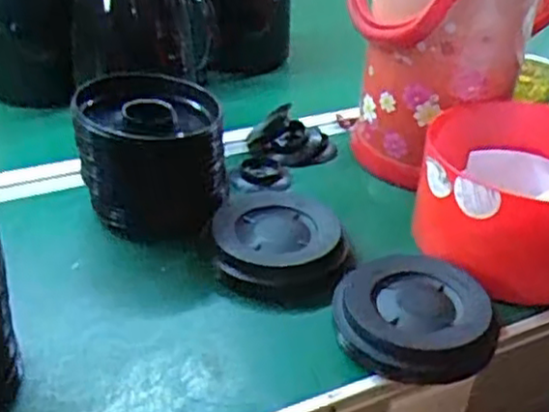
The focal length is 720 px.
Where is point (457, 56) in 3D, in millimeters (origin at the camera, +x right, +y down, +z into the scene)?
(169, -137, 656)

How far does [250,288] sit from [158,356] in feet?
0.315

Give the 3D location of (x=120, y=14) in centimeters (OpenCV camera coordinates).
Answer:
(-17.5, -21.7, 82.3)

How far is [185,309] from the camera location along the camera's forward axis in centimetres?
55.3

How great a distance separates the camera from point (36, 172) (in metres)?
0.709

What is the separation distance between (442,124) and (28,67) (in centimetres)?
47.3

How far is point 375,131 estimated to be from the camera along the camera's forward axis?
73.4cm

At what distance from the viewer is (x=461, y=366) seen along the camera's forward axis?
0.500m

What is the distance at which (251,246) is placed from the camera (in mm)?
595

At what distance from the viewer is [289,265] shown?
0.572m

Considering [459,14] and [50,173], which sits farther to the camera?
[50,173]

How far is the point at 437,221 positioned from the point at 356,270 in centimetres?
8.6

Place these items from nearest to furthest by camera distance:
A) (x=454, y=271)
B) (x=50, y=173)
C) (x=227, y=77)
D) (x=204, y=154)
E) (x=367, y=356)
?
(x=367, y=356), (x=454, y=271), (x=204, y=154), (x=50, y=173), (x=227, y=77)

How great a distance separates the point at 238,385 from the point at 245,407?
22 millimetres

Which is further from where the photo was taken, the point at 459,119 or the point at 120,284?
the point at 459,119

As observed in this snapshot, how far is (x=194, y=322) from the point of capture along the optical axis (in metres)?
0.546

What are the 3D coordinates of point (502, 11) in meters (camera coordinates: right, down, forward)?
(0.203, -0.174, 0.636)

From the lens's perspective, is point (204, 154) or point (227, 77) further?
point (227, 77)

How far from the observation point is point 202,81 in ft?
2.825

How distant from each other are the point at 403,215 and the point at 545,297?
6.85 inches

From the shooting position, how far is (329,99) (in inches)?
43.54

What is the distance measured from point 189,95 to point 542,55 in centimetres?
44.6

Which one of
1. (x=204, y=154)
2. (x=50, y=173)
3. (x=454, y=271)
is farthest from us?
(x=50, y=173)
